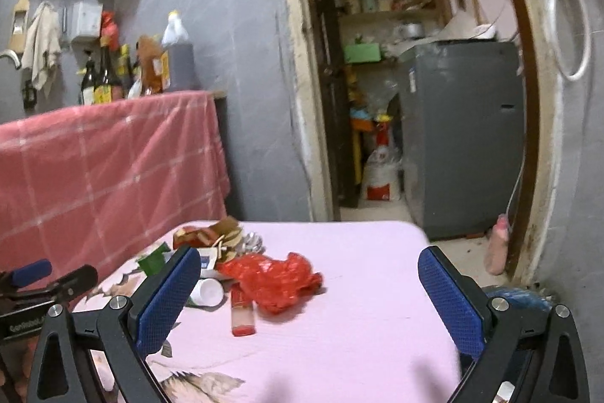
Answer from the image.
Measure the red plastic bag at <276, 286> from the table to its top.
About 6.3cm.
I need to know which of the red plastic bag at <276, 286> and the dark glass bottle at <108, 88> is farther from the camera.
The dark glass bottle.
